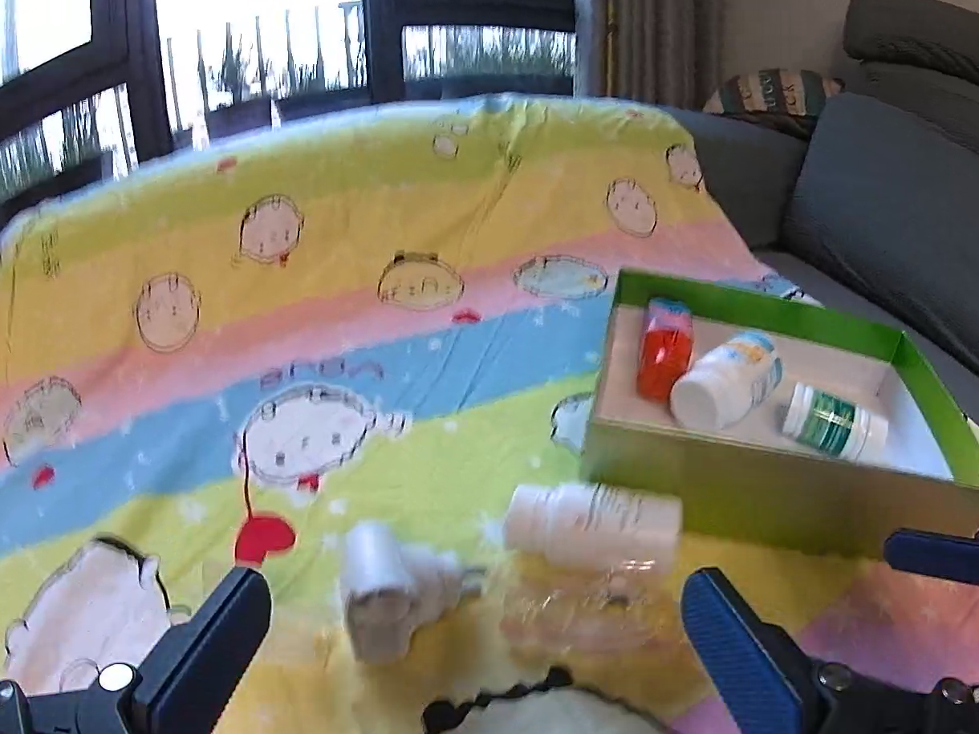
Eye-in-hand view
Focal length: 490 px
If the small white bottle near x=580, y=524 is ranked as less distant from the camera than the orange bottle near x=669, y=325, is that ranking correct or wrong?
correct
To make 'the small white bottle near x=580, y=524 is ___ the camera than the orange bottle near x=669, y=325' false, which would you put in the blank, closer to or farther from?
farther from
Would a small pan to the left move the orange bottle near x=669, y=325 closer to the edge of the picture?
yes
